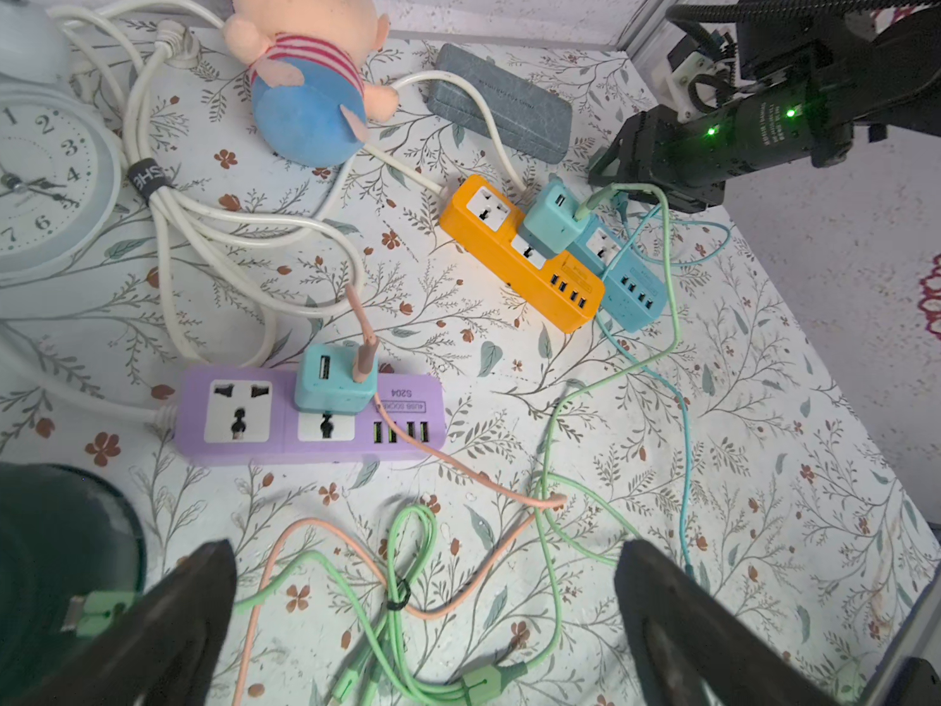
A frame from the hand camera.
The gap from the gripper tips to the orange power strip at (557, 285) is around 300 mm.
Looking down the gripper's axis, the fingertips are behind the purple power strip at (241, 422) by 126 mm.
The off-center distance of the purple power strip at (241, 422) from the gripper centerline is 109 mm to the left.
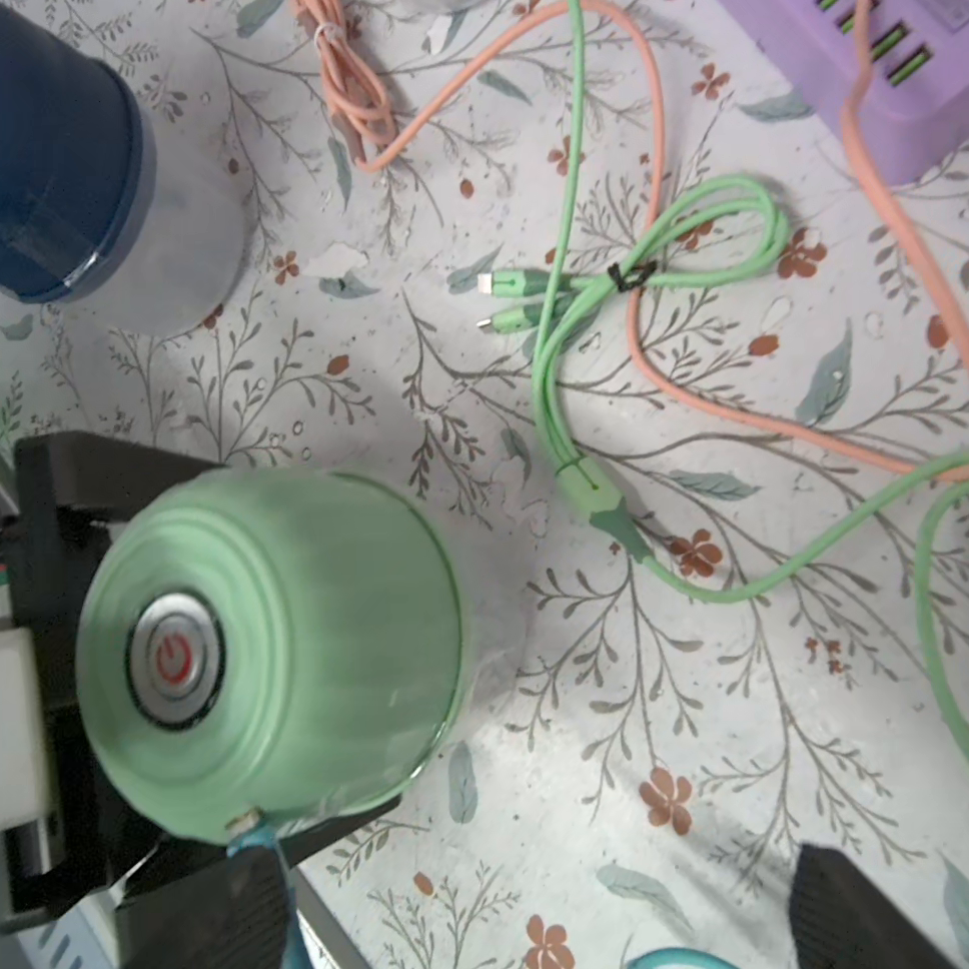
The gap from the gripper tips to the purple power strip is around 223 mm.
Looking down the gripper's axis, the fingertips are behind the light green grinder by 46 mm.
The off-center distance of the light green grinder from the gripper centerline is 52 mm to the left.
